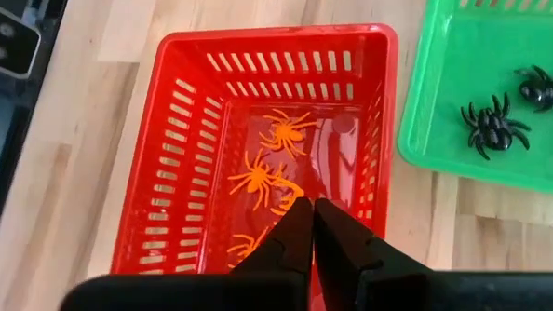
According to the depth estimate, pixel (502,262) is 0.138 m from the camera.
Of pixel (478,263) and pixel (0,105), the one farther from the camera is pixel (0,105).
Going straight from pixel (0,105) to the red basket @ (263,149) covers 0.233 m.
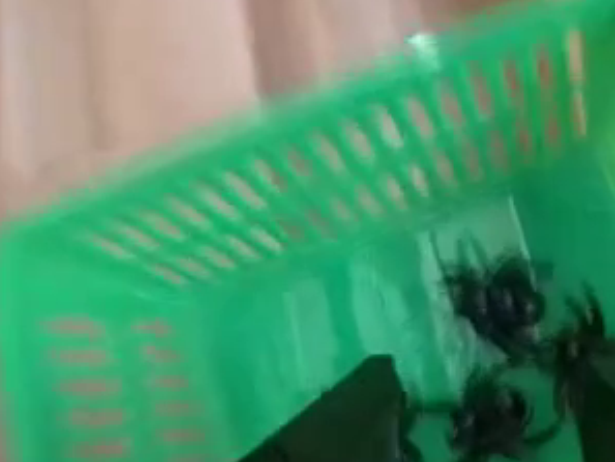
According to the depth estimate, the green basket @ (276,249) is 0.181 m from the camera.
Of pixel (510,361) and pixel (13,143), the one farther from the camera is pixel (13,143).
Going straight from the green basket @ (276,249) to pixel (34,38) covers 0.122 m.
